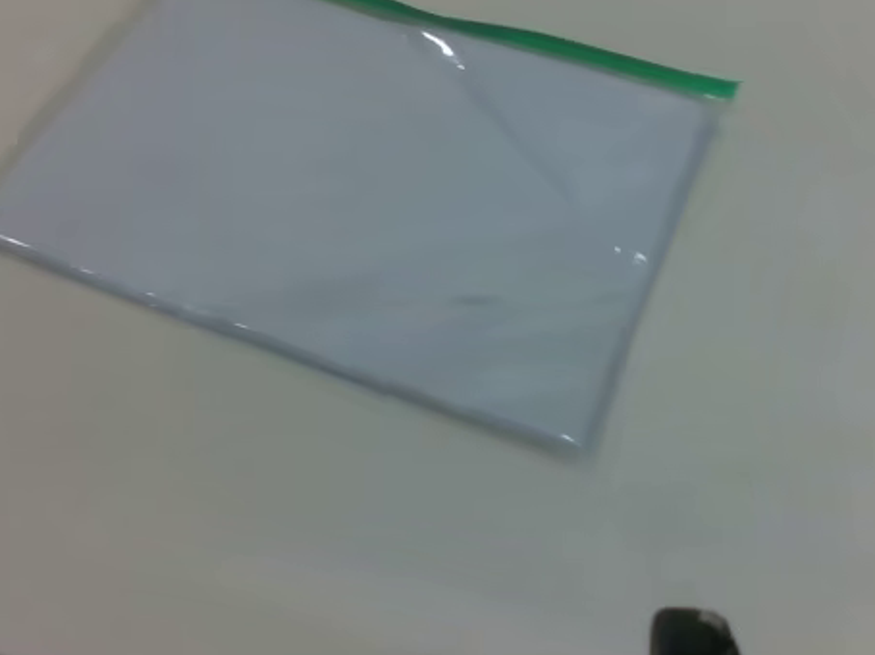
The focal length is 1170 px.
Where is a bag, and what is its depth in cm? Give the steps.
Pixel: (359, 209)
Endpoints: (79, 73), (655, 271)
Size in pixels = √((655 - 79)² + (271 - 73)²) = 609 px
Real size ≈ 31.2 cm
Distance = focal length × real size / size in pixels = 1170 × 31.2 / 609 = 59.9 cm
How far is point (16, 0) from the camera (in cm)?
63.1
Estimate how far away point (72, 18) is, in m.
0.628
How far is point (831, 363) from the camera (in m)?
0.557
